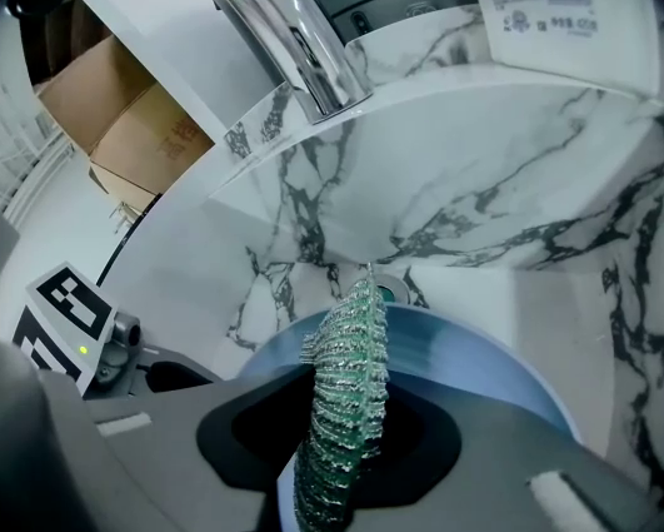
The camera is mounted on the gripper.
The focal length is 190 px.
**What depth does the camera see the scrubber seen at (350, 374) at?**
7.5 centimeters or so.

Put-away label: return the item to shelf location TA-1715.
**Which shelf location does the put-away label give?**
The label gives shelf location TA-1715.

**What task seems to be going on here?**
Probably washing up at a sink.

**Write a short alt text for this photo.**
A gripper holds a bristly green item over a marble-patterned sink with something blue and rounded in it.

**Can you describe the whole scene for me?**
The view looks down into a white sink with dark marble-like veins, with a shiny metal tap at the top. A grey gripper in the foreground holds a bristly green object near a blue, rounded item in the sink. An open cardboard box and black-and-white square markers are visible on the left.

